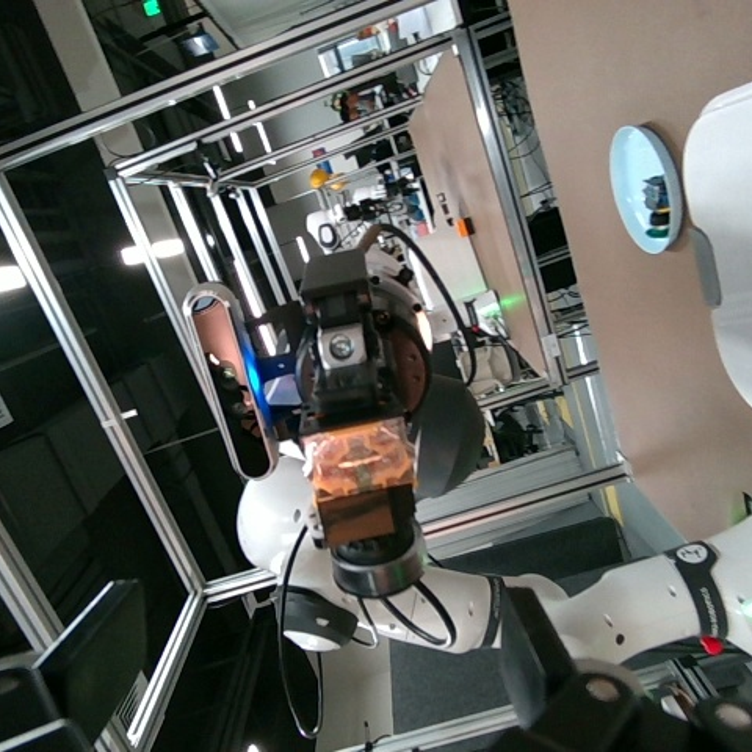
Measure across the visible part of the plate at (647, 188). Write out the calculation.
Physical size ≈ 17.7 cm
Opposite edges: (631, 127), (662, 251)
Size in the image = √((662 − 631)² + (251 − 127)²) = 128 px
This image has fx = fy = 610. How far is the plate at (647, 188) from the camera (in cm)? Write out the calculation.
Distance from the camera = focal length × physical size ÷ size in the image = 610 × 17.7 ÷ 128 = 84.4 cm
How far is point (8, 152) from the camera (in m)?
1.299
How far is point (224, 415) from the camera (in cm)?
42.8
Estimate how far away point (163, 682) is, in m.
1.337
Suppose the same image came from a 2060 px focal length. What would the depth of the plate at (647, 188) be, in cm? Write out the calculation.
Distance from the camera = focal length × physical size ÷ size in the image = 2060 × 17.7 ÷ 128 = 284.9 cm
